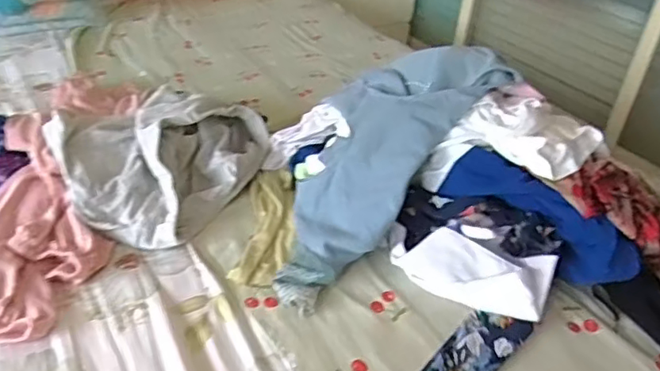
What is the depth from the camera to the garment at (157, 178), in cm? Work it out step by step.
Edges: (46, 141), (270, 142)
True size across the line of sight ~ 35.8 cm
Size in pixels = sqrt((270 - 46)**2 + (142 - 141)**2) = 224 px
Focal length ~ 600 px
Depth = focal length * true size / size in pixels = 600 * 35.8 / 224 = 95.9 cm
